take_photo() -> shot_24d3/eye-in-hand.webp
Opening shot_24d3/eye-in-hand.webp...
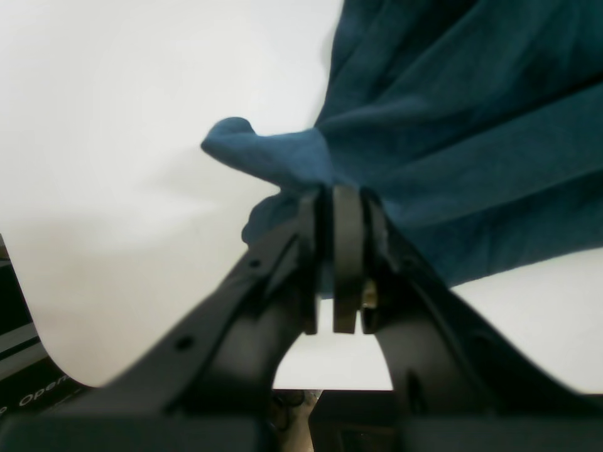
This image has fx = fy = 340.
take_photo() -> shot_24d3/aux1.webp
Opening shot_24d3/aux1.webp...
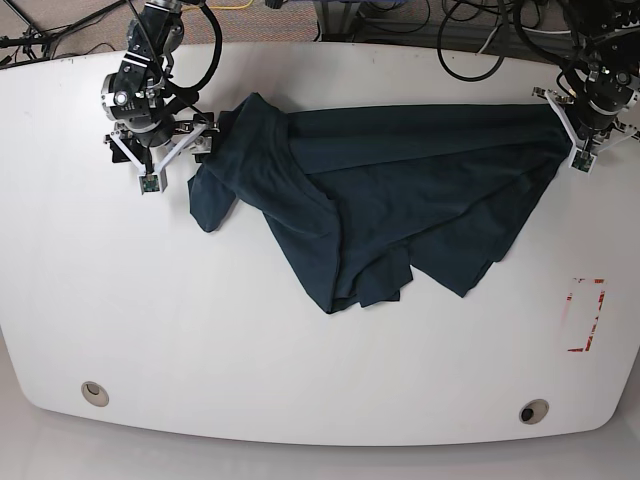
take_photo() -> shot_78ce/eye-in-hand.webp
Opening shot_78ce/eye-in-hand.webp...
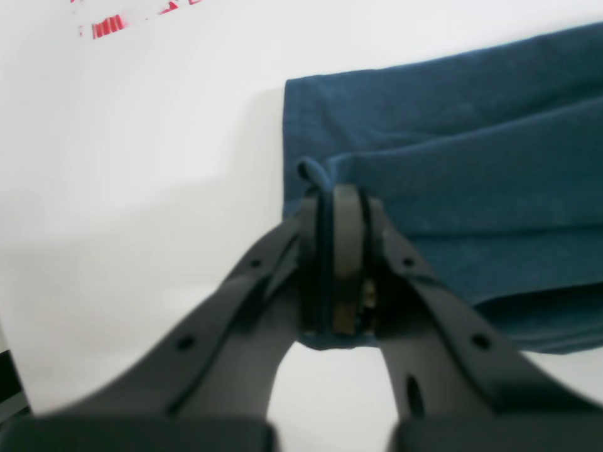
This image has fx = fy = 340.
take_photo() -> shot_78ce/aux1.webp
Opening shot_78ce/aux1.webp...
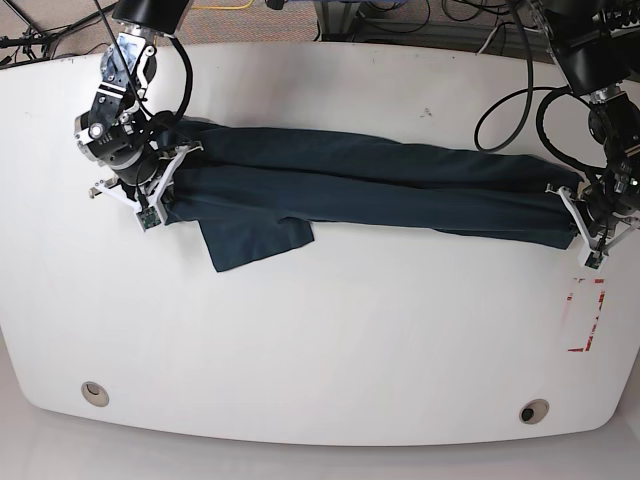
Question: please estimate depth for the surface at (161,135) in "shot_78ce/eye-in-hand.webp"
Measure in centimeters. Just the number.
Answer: 22

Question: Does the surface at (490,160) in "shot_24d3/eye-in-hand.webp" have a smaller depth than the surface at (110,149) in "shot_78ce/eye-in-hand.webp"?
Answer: yes

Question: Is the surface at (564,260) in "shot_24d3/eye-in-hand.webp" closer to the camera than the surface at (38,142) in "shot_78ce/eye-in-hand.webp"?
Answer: yes

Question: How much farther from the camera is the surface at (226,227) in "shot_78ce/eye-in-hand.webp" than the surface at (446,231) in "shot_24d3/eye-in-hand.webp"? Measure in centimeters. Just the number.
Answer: 6

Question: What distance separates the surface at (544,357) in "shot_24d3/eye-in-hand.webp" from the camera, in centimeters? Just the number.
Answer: 14

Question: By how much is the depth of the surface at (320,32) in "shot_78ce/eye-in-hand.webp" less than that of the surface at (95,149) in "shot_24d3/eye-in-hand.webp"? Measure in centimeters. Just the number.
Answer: 8

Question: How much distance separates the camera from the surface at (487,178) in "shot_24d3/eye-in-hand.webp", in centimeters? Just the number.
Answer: 13

